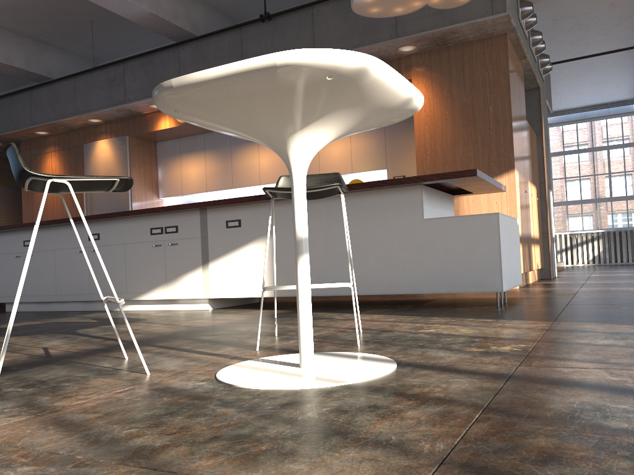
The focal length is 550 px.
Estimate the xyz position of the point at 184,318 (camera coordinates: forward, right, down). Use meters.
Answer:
(4.22, -1.20, 0.53)

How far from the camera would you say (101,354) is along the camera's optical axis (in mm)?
2521

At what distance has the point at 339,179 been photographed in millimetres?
2773

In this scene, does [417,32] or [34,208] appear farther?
[34,208]

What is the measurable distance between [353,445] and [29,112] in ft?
30.3

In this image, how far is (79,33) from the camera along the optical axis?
815 cm

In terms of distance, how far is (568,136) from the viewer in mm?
14133

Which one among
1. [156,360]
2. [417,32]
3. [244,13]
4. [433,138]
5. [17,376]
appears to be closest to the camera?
[17,376]

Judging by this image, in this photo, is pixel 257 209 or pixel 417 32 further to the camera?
pixel 417 32

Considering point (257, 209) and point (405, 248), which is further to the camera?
point (257, 209)

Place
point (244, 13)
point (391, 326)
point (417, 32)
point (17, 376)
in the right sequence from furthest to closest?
point (244, 13)
point (417, 32)
point (391, 326)
point (17, 376)

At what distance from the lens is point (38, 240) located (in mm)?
5945

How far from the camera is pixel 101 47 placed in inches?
341

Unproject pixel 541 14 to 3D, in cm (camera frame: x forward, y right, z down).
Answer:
(828, 303, -355)

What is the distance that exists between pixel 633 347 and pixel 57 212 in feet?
29.6

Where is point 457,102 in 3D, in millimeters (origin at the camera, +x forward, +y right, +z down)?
(6040, 1286, -1616)

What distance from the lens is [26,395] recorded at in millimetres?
1706

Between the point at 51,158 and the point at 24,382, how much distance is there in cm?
824

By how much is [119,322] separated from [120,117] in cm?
510

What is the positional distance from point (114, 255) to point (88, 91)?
146 inches

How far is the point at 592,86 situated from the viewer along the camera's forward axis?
39.4 ft

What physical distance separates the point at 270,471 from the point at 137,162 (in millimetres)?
8152

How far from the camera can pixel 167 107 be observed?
5.86ft
